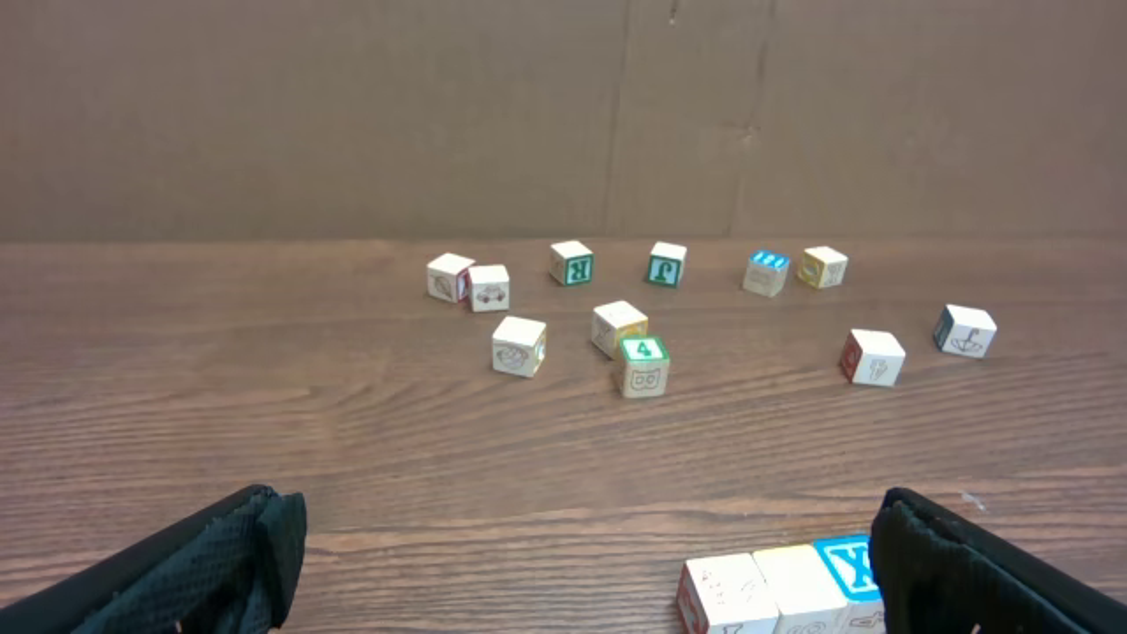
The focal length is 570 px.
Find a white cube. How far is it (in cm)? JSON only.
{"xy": [522, 333], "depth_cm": 39.9}
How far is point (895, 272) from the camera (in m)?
0.60
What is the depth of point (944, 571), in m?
0.07
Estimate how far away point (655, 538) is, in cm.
29.3
